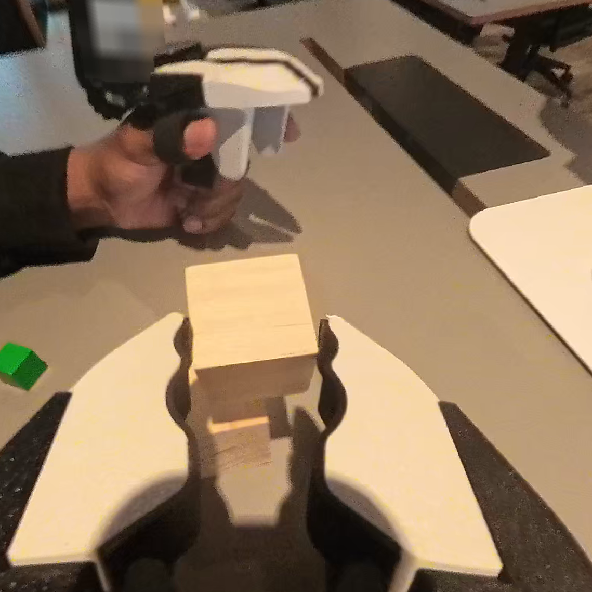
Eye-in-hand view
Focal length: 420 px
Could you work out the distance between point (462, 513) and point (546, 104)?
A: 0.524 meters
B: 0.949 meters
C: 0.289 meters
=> A
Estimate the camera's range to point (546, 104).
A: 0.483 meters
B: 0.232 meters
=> A
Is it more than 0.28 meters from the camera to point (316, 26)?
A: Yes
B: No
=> A
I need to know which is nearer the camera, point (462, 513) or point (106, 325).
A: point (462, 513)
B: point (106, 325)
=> A
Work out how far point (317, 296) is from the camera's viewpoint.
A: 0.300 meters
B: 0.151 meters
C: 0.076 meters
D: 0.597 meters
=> A
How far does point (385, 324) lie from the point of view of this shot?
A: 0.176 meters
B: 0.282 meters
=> B
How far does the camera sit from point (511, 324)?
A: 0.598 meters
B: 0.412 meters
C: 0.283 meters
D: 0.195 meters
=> C
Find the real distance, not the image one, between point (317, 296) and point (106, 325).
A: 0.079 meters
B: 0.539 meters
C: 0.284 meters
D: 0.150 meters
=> D
